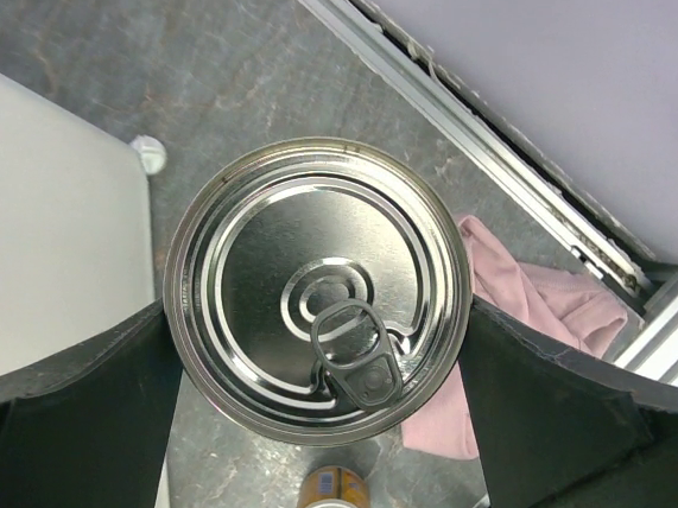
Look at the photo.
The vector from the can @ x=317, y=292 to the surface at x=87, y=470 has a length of 6.8 cm.
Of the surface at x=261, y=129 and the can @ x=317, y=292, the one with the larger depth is the surface at x=261, y=129.
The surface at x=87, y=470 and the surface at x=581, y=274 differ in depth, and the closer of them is the surface at x=87, y=470.
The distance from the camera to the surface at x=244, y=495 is 42.6 cm.
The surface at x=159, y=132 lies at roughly 43.5 cm from the camera.
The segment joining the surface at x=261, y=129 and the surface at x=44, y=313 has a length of 24.9 cm.
